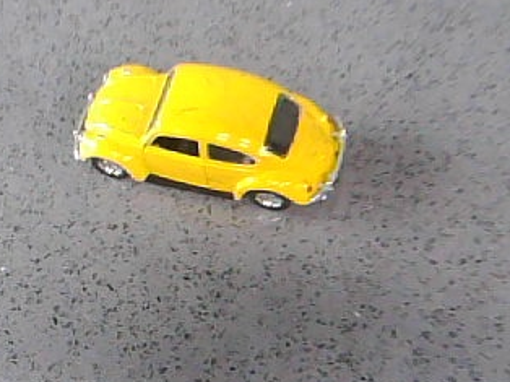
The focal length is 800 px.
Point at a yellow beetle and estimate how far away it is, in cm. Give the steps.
Location: (205, 127)
Opposite edges: (88, 106), (341, 156)
Apparent size = sqrt((341 - 88)^2 + (156 - 106)^2) = 258 px
Actual size ≈ 10.5 cm
Depth = focal length * actual size / apparent size = 800 * 10.5 / 258 = 32.6 cm
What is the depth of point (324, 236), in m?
0.318
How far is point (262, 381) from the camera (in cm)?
29.7
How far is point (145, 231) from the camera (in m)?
0.329
